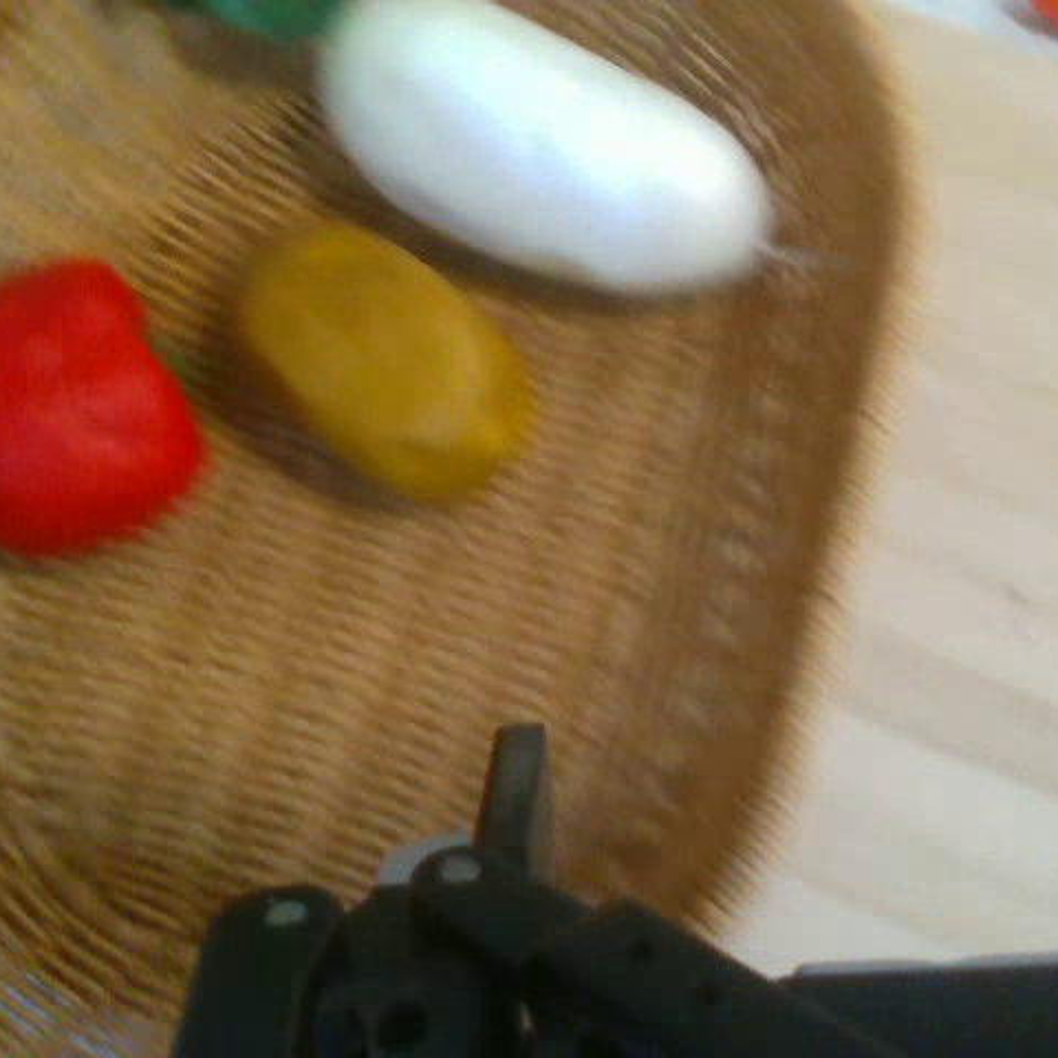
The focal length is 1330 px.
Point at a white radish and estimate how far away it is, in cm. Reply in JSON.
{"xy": [543, 144], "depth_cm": 33.6}
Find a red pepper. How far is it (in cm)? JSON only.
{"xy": [38, 408], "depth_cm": 31.9}
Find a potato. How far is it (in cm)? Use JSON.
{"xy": [386, 386], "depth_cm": 32.8}
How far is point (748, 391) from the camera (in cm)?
37.2
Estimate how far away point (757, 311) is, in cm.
37.3
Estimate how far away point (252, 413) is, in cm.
37.4
